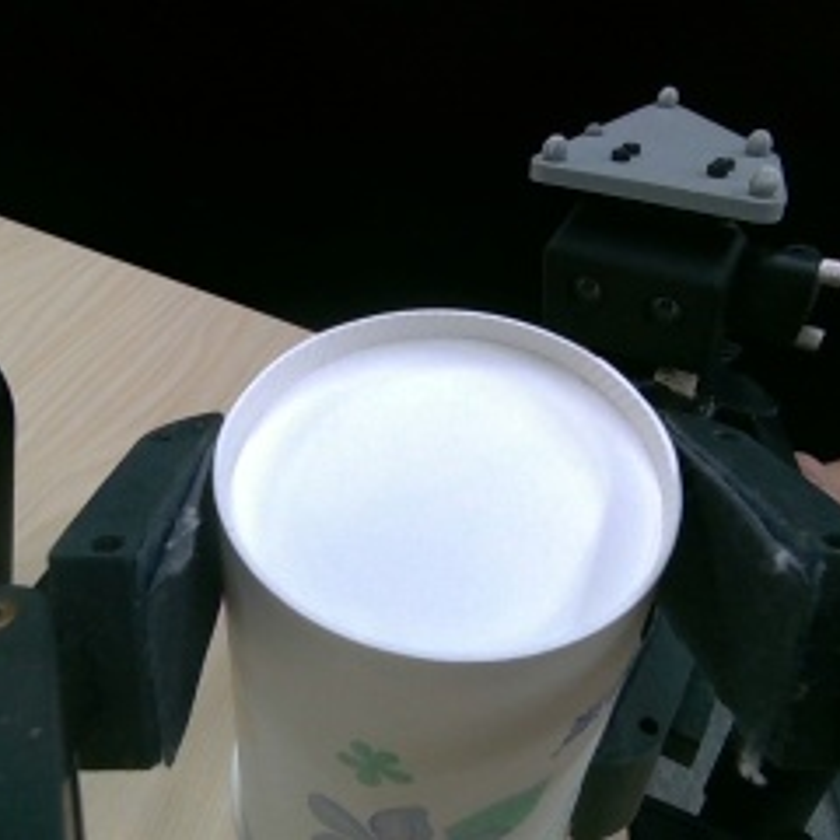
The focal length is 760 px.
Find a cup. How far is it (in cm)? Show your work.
Pixel: (442, 484)
Opposite edges: (225, 575), (656, 575)
Span in pixels = 656 - 225 = 431 px
Actual span: about 4.4 cm
Distance = focal length * actual span / span in pixels = 760 * 4.4 / 431 = 7.8 cm
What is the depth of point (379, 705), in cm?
7.4
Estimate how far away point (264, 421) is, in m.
0.089
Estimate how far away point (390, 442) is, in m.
0.088
